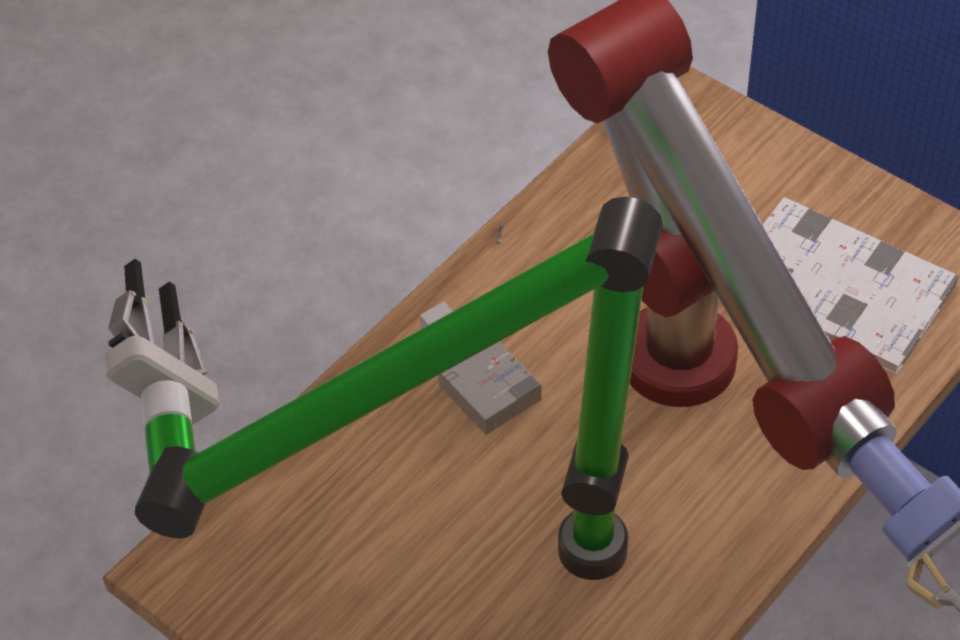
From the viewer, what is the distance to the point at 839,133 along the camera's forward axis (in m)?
2.709

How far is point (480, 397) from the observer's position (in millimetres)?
2126

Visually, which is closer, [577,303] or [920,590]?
[920,590]

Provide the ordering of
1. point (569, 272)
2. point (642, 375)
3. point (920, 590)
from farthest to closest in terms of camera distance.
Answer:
point (642, 375), point (920, 590), point (569, 272)

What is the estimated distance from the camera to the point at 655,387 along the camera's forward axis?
2.126 metres

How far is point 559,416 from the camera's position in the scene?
214.3 centimetres

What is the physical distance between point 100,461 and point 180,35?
3.175 feet

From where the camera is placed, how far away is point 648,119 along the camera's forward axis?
192.3 cm

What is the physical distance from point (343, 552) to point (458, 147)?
1.584 meters

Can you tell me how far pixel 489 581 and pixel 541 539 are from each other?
0.239 ft

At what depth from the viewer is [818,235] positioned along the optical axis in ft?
7.453

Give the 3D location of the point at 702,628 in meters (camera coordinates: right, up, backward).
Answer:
(0.222, -0.308, -1.977)

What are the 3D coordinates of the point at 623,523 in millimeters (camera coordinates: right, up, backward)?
(146, -207, -2018)

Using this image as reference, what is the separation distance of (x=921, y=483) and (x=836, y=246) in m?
0.417

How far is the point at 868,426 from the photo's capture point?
1946mm

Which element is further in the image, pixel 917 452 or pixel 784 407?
pixel 917 452

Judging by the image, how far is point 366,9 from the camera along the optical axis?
3757mm
